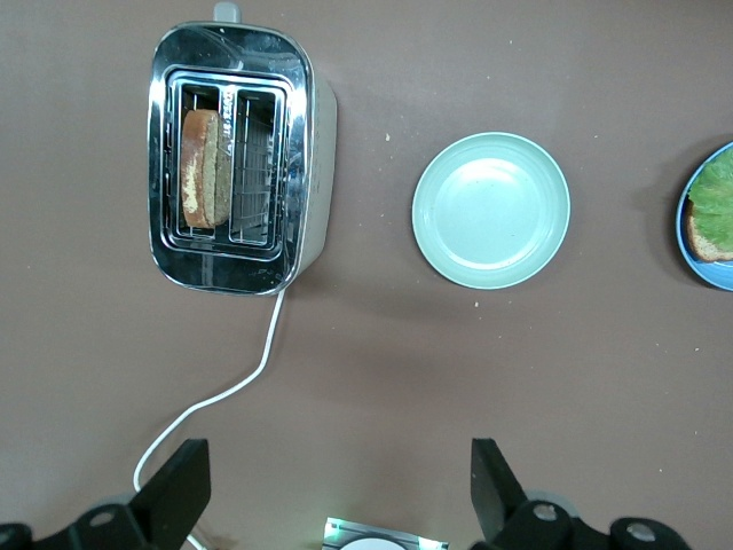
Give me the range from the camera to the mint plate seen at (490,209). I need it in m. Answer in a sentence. The mint plate seen at (490,209) lies at roughly 0.578 m from the camera.
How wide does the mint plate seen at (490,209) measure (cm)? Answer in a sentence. Side to side, the width of the mint plate seen at (490,209) is about 19.7 cm.
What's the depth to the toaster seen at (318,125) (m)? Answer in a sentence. From the lens, the toaster seen at (318,125) is about 0.440 m away.
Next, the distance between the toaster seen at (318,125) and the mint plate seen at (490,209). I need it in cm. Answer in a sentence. The toaster seen at (318,125) and the mint plate seen at (490,209) are 25.7 cm apart.
